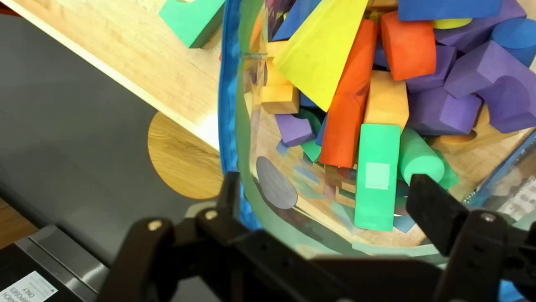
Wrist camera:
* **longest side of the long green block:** 10.4 centimetres
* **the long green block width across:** 3.7 centimetres
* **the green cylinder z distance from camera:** 29.0 centimetres
